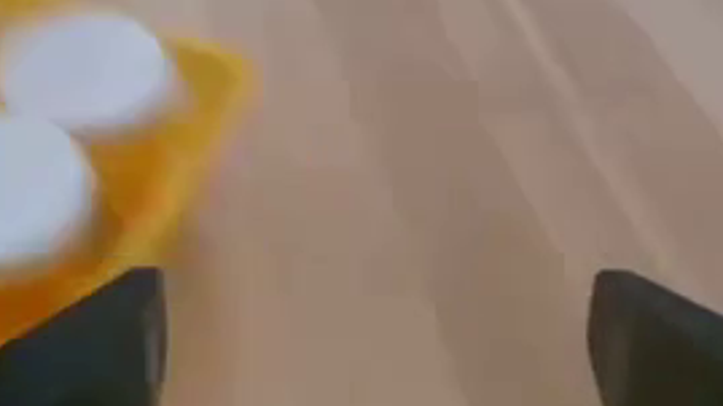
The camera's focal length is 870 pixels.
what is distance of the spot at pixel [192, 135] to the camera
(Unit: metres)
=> 0.245
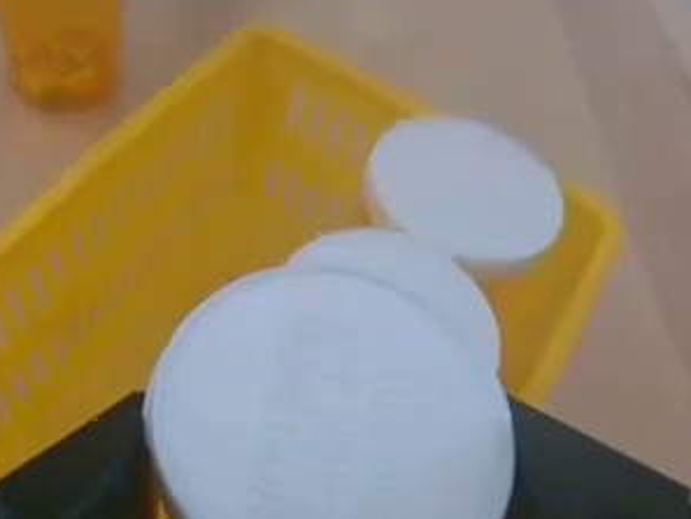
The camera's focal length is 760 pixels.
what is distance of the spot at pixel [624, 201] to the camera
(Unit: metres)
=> 0.291
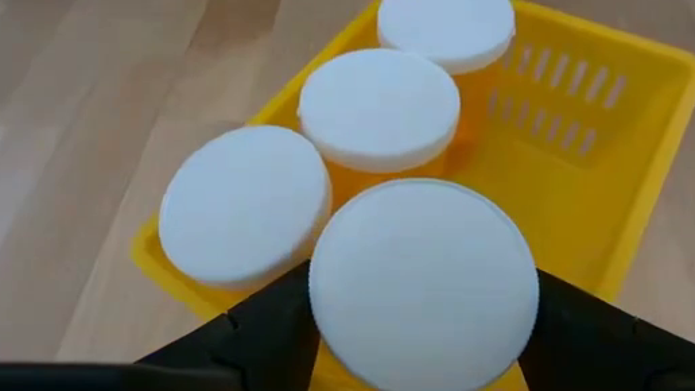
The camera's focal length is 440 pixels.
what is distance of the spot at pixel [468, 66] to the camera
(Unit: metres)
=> 0.130
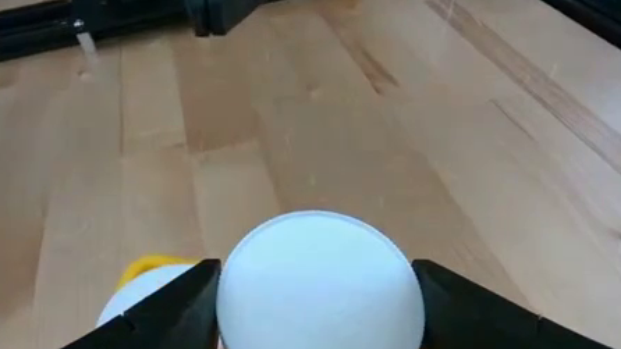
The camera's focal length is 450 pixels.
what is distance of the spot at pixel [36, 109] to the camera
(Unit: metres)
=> 0.345
